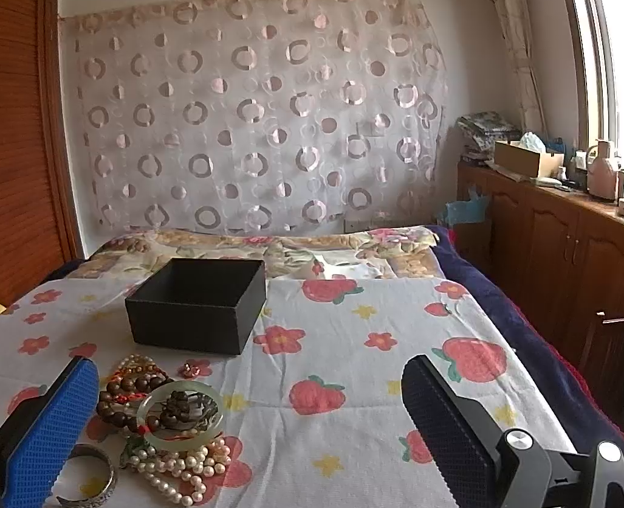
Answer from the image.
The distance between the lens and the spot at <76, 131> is 6 feet.
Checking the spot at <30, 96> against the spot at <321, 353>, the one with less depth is the spot at <321, 353>.
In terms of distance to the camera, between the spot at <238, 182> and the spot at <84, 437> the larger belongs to the spot at <238, 182>.
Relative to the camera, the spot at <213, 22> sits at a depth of 6 feet.
